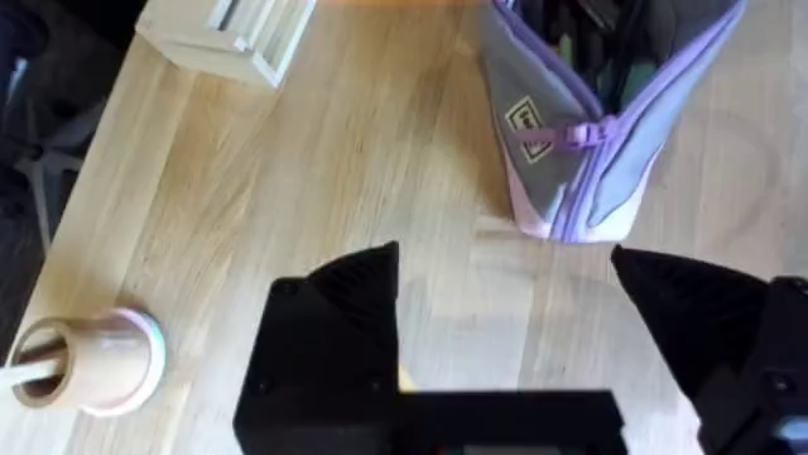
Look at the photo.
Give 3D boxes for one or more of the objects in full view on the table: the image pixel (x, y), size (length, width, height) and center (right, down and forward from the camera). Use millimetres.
wooden cup: [112, 363]; [67, 64, 71]; [-212, 94, 321] mm

